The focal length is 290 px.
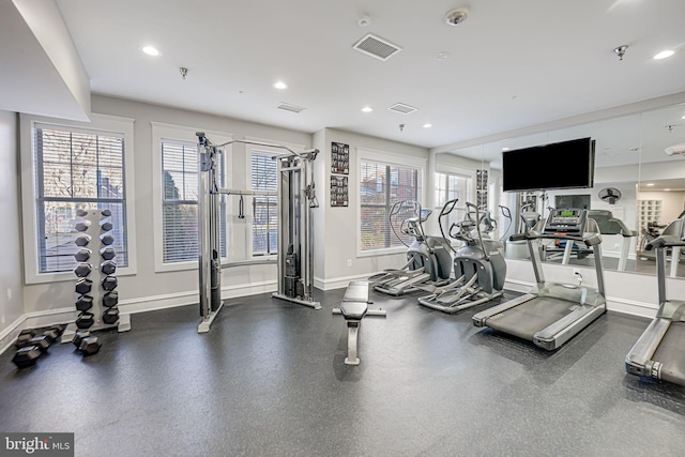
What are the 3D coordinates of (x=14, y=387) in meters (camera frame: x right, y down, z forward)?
(-2.67, 1.30, 2.38)

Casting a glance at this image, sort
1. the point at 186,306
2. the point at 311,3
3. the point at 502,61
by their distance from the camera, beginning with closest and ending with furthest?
the point at 311,3, the point at 502,61, the point at 186,306

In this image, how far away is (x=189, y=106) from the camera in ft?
14.0

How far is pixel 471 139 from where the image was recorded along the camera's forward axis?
243 inches

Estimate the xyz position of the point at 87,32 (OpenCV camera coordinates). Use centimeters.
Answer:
(-219, -168, 252)

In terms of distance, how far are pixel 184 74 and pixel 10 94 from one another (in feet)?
4.71

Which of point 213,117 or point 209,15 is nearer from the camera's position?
point 209,15

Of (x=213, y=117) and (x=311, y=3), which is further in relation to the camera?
(x=213, y=117)

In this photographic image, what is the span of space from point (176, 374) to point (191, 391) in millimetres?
365

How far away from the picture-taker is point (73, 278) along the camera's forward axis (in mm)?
3729

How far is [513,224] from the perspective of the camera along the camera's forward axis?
5871 mm

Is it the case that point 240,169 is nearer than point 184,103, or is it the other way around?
point 184,103

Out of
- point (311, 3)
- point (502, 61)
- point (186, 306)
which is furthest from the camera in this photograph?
point (186, 306)

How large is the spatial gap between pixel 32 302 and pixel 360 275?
4747 millimetres

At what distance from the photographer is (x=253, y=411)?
2098mm

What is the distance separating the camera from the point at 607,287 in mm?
4406

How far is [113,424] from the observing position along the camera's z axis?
1978mm

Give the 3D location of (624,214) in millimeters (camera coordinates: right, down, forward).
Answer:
(4151, -205, 4312)

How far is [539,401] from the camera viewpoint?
222 centimetres

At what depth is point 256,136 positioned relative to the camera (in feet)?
16.5

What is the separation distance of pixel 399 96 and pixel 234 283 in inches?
152

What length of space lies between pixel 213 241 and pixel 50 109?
6.84 ft

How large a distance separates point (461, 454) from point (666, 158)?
4.88 metres
